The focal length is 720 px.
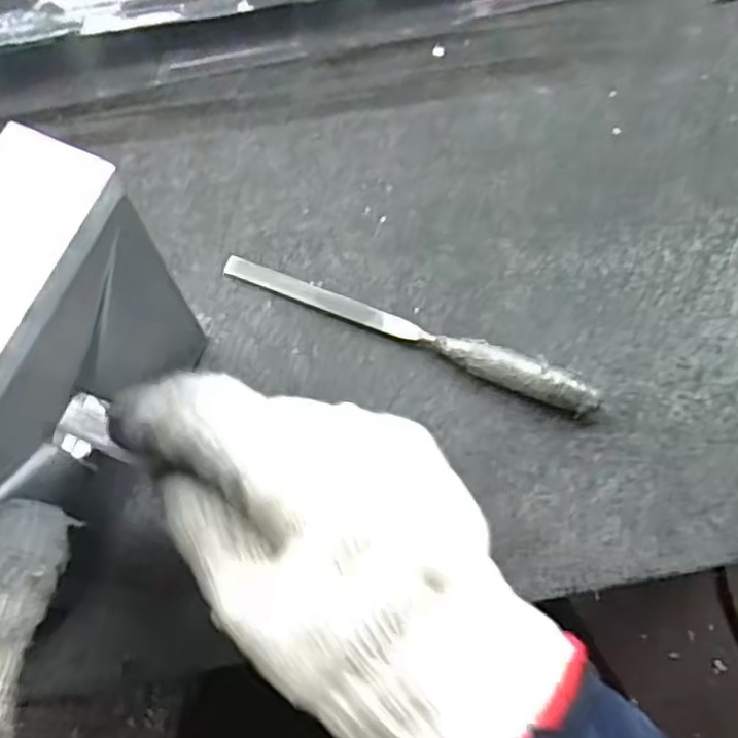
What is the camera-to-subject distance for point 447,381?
0.320 metres

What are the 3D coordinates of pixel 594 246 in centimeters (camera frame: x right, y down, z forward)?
(10.7, -5.8, 34.2)

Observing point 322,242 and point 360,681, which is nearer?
point 360,681

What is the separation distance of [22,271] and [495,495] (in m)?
0.199

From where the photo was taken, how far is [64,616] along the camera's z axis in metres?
0.290

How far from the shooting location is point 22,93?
1.218ft

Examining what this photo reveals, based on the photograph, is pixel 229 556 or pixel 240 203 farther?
pixel 240 203

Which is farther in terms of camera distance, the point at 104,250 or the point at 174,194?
the point at 174,194

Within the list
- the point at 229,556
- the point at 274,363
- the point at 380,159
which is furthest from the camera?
the point at 380,159

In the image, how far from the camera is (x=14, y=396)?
198 mm

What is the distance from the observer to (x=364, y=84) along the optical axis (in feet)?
1.225

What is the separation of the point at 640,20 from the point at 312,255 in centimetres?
22.1

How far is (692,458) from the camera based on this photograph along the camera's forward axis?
30.8 cm

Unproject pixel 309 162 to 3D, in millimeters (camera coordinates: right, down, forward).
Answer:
(-30, -102, 359)

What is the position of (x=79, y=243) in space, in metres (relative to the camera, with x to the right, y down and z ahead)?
(-0.080, -0.035, 0.201)

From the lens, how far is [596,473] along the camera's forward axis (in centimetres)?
30.6

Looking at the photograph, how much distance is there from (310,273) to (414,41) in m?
0.143

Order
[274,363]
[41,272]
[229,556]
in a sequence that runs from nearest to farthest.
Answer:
1. [41,272]
2. [229,556]
3. [274,363]

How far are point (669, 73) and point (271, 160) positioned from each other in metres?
0.211

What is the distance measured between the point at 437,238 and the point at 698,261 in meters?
0.124

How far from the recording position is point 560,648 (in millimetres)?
233

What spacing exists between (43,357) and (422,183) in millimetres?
210

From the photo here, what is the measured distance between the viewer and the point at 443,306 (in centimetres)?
33.2
